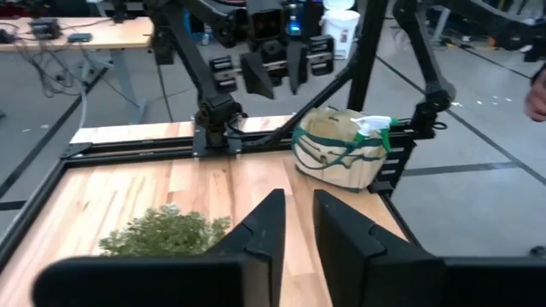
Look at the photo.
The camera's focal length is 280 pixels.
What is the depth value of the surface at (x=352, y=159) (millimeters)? 570 mm
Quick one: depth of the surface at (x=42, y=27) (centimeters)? 167.4 cm
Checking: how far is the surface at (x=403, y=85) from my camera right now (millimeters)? 3326 mm
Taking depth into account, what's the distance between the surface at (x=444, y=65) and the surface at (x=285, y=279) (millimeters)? 4616 mm
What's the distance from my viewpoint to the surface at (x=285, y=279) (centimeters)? 46.9 cm
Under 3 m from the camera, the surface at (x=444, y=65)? no
